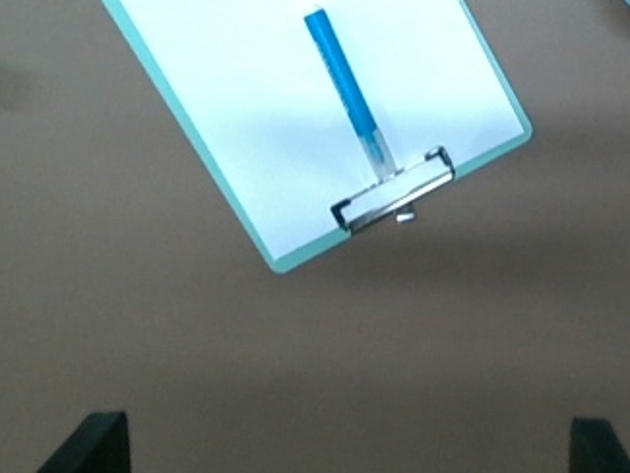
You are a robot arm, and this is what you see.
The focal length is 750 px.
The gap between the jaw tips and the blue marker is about 15.1 inches.
